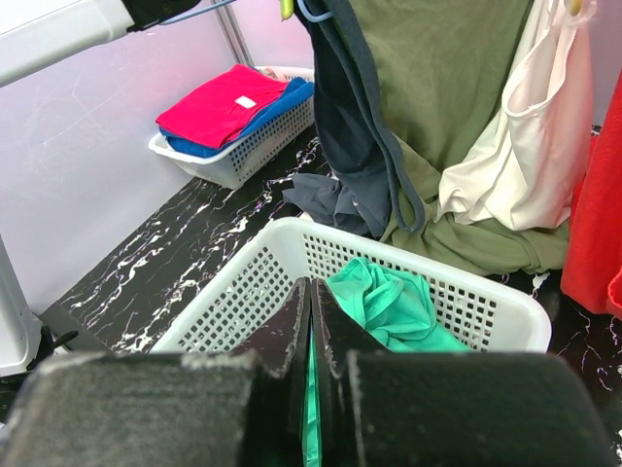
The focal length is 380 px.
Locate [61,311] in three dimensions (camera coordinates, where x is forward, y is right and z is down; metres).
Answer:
(0.684, -0.460, 0.134)

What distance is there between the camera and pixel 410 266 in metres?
0.409

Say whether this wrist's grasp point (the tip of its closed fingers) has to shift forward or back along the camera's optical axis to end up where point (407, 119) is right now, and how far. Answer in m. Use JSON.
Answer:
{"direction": "forward", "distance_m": 0.214}

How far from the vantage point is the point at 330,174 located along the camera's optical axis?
0.734m

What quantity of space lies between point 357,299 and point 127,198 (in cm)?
66.8

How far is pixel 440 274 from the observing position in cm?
38.8

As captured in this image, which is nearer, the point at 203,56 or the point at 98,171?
the point at 98,171

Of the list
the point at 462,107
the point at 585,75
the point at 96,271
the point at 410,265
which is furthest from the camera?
the point at 96,271

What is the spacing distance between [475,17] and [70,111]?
698 mm

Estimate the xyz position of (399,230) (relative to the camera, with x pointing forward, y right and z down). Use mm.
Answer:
(474, 106, -9)

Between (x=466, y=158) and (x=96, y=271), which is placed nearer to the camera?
(x=466, y=158)

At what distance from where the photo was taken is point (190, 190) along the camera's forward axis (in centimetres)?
84.3

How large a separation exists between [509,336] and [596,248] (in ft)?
0.355

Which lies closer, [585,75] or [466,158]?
[585,75]

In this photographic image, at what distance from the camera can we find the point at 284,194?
2.205 feet

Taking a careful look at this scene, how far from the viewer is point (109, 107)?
0.755 metres

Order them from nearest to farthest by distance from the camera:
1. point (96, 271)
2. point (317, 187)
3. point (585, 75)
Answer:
point (585, 75) → point (317, 187) → point (96, 271)

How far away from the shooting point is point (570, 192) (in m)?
0.391

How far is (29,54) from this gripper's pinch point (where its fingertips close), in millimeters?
258

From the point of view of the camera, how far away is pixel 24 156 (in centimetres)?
66.7

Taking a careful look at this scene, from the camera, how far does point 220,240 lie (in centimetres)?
69.3

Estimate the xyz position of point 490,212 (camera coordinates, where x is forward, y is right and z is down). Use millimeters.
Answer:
(477, 221, -32)

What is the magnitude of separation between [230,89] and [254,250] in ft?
1.632

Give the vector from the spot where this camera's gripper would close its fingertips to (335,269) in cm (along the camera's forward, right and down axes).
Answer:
(35.0, 2.9, 2.3)

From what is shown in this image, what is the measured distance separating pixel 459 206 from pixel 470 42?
184 mm

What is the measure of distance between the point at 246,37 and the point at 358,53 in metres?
0.760

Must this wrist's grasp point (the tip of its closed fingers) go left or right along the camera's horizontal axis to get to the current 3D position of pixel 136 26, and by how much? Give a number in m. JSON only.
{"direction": "left", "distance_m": 0.122}
